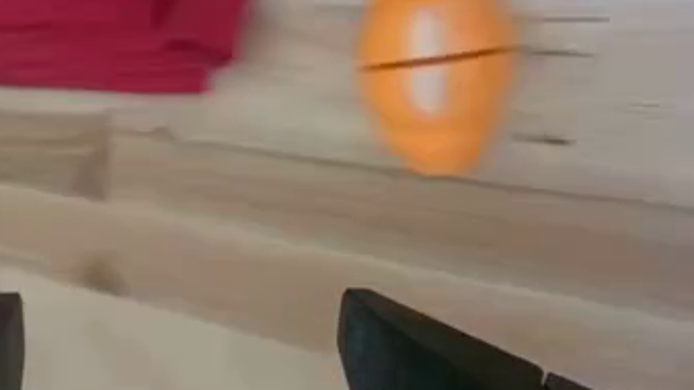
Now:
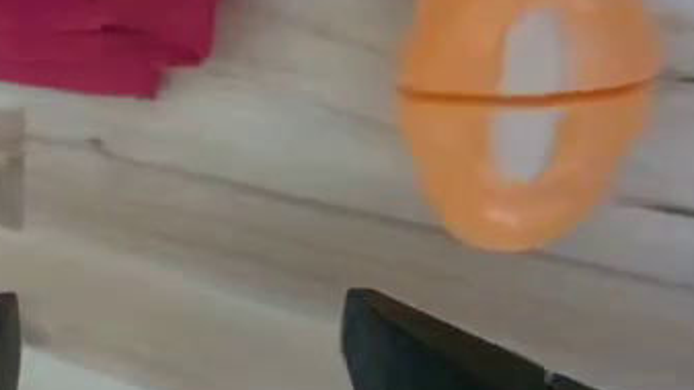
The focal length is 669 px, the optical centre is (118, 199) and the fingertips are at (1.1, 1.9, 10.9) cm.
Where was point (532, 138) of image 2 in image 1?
[437, 88]
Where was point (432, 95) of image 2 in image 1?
[375, 67]
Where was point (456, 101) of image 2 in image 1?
[389, 69]
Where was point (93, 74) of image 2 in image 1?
[159, 80]
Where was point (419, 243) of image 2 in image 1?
[389, 186]
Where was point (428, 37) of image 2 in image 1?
[373, 32]
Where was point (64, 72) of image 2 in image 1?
[138, 80]
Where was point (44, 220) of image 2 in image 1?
[123, 192]
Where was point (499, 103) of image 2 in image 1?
[414, 67]
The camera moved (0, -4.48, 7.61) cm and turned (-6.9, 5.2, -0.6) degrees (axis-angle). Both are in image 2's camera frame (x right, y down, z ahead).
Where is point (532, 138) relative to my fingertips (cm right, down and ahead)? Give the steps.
In image 1: (437, 88)
Lens distortion: small
Corrected for the turn = (437, 88) rotated by (6.9, -5.2, 0.6) degrees = (374, 12)
Parallax in x = 374 - 532 = -158 px
Pixels from centre = 374 - 118 = 256 px
Depth = (focal length * move right - pixels from centre * move ahead) / parallax = (669 * 0 - 256 * 7.61) / (-158) = (0 - 1948.16) / (-158) = -1948.16 / (-158) = 12.3 cm
Right of the camera = (x - centre x) * depth / focal length = (532 - 118) * 12.3 / 669 = 7.6 cm
Down from the camera = (y - centre y) * depth / focal length = (138 - 199) * 12.3 / 669 = -1.1 cm
From the fingertips = (right, down, depth) - fingertips = (7.6, -1.1, 12.3) - (1.1, 1.9, 10.9) = (6.5, -3.0, 1.4) cm
If I closed now, would that point be between the fingertips? no
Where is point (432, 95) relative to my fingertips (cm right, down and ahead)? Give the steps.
In image 1: (375, 67)
Lens distortion: small
Corrected for the turn = (375, 67) rotated by (6.9, -5.2, 0.6) degrees = (316, -11)
Parallax in x = 316 - 432 = -116 px
Pixels from centre = 316 - 118 = 198 px
Depth = (focal length * move right - pixels from centre * move ahead) / parallax = (669 * 0 - 198 * 7.61) / (-116) = (0 - 1506.78) / (-116) = -1506.78 / (-116) = 13.0 cm
Right of the camera = (x - centre x) * depth / focal length = (432 - 118) * 13.0 / 669 = 6.1 cm
Down from the camera = (y - centre y) * depth / focal length = (95 - 199) * 13.0 / 669 = -2.0 cm
From the fingertips = (right, down, depth) - fingertips = (6.1, -2.0, 13.0) - (1.1, 1.9, 10.9) = (5.0, -3.9, 2.1) cm
If I closed now, would that point be between the fingertips? no
